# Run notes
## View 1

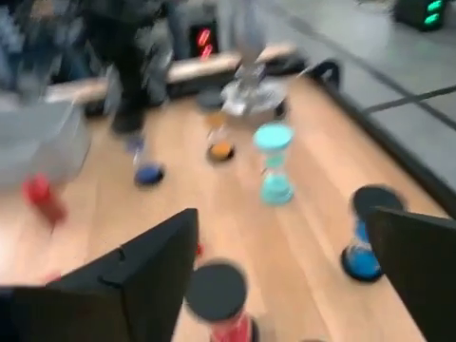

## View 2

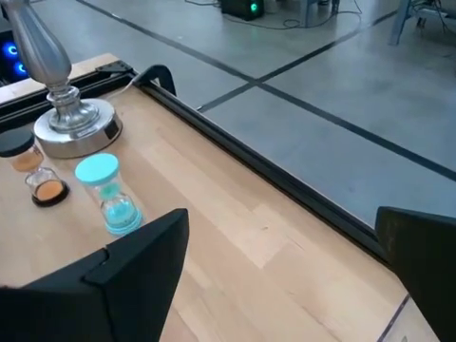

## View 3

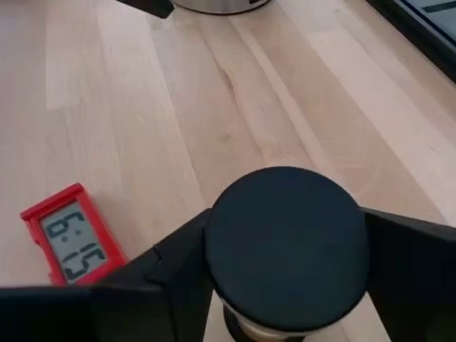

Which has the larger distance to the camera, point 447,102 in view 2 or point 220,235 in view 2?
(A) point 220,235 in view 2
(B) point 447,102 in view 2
B

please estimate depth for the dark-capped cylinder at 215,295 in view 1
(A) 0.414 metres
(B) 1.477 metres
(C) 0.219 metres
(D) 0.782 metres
C

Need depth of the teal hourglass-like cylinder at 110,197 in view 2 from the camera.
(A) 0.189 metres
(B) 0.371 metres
B

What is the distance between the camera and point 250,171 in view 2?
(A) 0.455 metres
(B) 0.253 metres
A

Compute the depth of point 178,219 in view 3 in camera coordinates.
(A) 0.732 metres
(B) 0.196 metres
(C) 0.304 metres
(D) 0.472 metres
B

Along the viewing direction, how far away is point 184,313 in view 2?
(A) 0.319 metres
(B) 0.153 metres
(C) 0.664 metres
A

